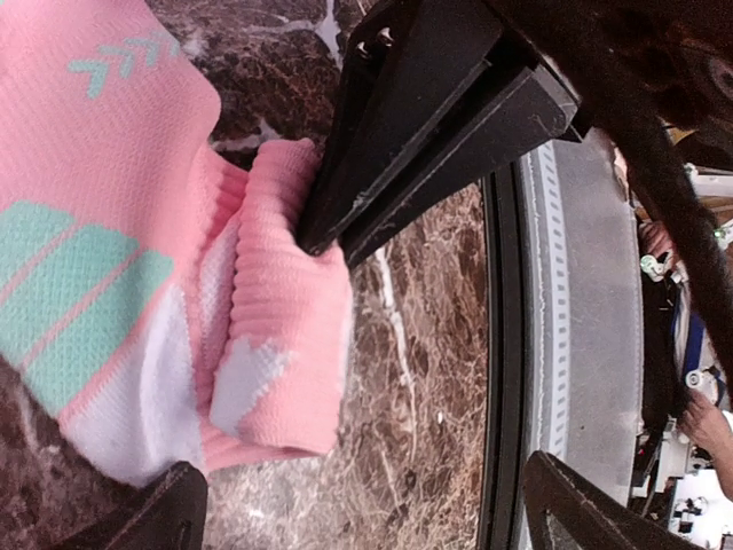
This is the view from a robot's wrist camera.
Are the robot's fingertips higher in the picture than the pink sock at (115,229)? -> no
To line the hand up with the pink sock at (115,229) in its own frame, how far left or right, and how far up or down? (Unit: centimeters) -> left by 6.0; up by 6.4
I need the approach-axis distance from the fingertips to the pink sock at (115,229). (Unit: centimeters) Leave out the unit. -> 1.6
